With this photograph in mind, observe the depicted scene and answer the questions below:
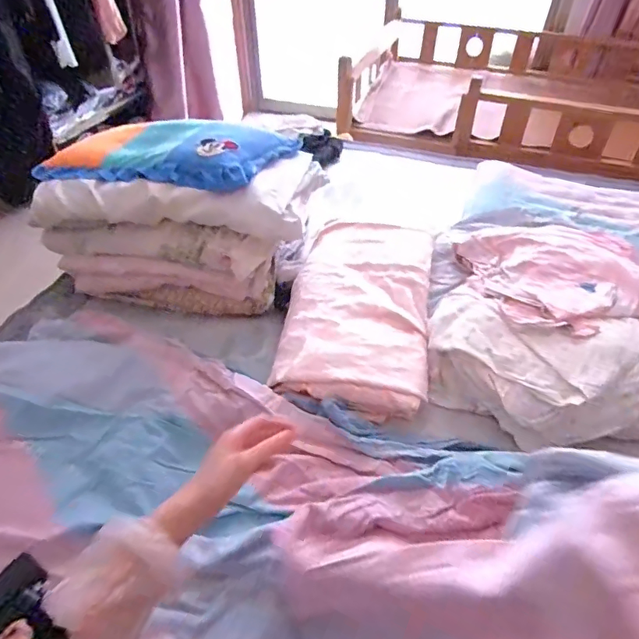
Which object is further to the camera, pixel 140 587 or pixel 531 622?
pixel 140 587

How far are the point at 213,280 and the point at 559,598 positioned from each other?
0.819 meters

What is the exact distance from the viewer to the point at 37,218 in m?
1.046

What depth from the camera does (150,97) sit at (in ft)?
8.123

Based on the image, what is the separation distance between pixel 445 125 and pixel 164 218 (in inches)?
50.25

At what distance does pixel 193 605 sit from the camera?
64.1cm

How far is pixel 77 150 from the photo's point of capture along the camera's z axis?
3.418 ft

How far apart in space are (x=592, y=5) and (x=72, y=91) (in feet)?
7.723

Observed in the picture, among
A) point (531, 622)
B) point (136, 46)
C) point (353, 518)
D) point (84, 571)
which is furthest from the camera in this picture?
point (136, 46)

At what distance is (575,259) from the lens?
94.0cm

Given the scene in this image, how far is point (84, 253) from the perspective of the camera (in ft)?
3.358

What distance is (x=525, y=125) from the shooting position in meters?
1.713

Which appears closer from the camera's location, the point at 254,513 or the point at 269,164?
the point at 254,513

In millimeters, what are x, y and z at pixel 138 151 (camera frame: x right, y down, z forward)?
(-382, -356, 1037)

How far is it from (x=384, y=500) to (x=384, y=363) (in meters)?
0.253

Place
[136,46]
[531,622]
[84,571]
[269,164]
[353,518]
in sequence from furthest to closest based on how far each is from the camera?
[136,46] > [269,164] > [353,518] > [84,571] > [531,622]

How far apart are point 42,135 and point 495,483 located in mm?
2263

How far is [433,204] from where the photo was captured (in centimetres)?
140.5

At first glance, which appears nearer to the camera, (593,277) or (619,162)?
(593,277)

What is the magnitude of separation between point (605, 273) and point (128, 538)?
0.941 m

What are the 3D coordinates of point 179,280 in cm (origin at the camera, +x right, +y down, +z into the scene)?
(-29.2, -8.3, 102.2)

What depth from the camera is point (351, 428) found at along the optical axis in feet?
2.605

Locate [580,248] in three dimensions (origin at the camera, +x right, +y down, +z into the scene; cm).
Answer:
(55.9, -15.2, 98.5)
